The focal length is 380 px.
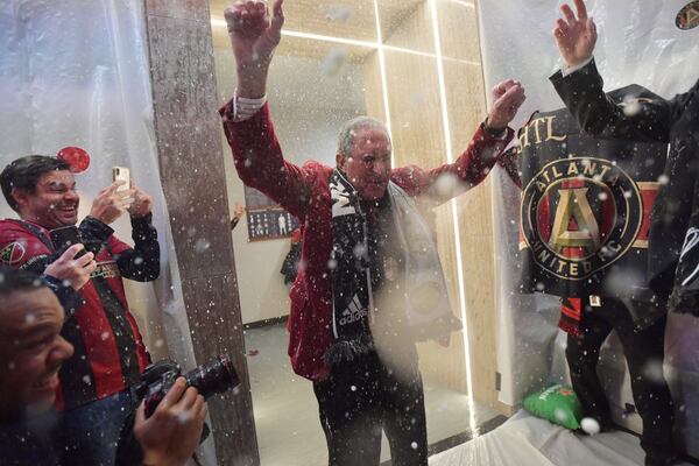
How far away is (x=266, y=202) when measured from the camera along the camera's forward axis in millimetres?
3877

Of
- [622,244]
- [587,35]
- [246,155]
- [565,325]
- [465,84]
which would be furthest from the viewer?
[465,84]

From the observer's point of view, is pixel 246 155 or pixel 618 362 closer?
pixel 246 155

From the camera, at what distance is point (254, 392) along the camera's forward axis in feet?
7.48

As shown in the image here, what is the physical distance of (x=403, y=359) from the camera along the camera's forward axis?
115cm

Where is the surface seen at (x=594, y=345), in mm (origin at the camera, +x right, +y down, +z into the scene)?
(1007, 462, 1574)

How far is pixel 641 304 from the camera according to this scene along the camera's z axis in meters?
1.30

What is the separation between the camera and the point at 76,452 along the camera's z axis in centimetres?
100

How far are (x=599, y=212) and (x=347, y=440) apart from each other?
3.73ft

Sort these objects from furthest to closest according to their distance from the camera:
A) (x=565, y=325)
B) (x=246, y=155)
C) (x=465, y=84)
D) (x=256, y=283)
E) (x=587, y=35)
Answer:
(x=256, y=283) → (x=465, y=84) → (x=565, y=325) → (x=587, y=35) → (x=246, y=155)

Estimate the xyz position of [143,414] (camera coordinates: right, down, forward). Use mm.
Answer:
(-295, 260, 550)

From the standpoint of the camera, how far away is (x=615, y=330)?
5.09 ft

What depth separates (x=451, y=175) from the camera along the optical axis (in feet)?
4.33

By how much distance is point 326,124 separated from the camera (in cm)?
352

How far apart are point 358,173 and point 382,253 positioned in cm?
24

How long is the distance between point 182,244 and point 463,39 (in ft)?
5.27

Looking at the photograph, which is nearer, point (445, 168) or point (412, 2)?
point (445, 168)

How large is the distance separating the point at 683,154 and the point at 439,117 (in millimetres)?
1180

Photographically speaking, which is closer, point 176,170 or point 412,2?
point 176,170

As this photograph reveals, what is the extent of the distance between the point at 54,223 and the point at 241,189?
109 inches

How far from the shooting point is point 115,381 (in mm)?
1070

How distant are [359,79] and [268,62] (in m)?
2.14

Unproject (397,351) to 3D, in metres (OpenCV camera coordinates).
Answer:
(0.14, 0.35, 1.14)
